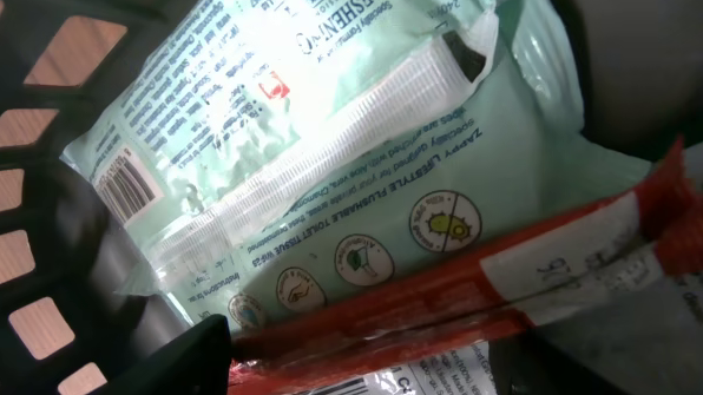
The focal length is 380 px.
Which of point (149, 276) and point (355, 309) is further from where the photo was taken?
point (149, 276)

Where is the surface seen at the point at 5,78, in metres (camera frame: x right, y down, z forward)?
(-0.074, -0.026, 0.083)

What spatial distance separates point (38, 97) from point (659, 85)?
134 millimetres

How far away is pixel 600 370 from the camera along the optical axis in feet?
0.257

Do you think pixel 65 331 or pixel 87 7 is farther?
pixel 65 331

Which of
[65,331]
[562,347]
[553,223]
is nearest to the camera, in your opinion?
[553,223]

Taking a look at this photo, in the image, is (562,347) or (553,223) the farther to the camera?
(562,347)

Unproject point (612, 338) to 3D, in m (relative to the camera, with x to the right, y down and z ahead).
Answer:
(0.053, 0.029, 0.076)

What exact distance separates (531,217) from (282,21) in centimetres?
5.5

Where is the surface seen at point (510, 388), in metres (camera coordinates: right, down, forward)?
(0.036, 0.043, 0.085)

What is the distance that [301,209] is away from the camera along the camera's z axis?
0.081 meters

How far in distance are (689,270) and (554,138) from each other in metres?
0.034

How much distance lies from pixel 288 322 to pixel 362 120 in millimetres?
49

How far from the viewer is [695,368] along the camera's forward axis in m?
0.071

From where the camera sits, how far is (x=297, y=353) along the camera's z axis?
87 mm

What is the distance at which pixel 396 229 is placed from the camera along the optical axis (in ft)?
0.236

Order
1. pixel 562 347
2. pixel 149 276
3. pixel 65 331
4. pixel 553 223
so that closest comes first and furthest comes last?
1. pixel 553 223
2. pixel 562 347
3. pixel 149 276
4. pixel 65 331

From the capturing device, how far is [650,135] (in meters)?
0.070

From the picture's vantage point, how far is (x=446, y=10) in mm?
65

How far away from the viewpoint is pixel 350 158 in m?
0.074

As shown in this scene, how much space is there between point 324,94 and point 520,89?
35 mm

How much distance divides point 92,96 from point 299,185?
0.063 metres

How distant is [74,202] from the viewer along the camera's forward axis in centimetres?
13.4
